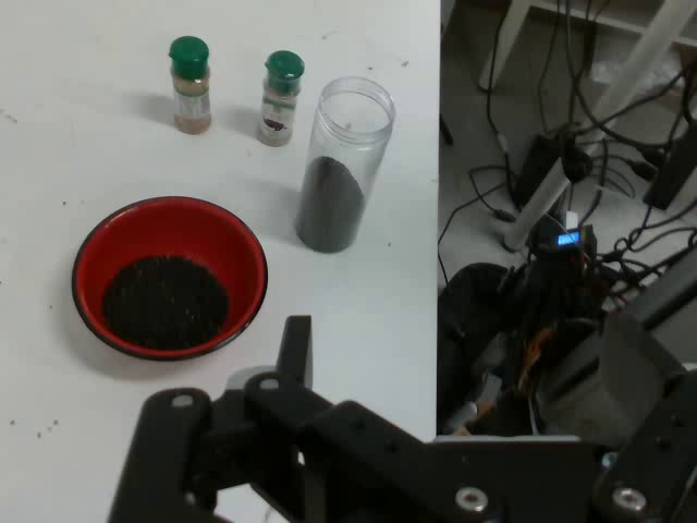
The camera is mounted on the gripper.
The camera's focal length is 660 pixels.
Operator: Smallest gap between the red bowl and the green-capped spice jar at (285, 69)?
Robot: 0.13 m.
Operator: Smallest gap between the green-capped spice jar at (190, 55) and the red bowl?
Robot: 0.12 m.
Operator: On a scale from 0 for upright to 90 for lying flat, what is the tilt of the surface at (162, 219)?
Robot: 23°.
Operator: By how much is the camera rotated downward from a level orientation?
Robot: 59°.
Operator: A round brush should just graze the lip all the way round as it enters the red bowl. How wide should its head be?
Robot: 0.14 m.
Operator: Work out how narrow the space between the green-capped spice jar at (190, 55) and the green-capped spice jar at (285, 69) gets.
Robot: 0.05 m.
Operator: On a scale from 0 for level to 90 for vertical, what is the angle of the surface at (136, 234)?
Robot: 66°.
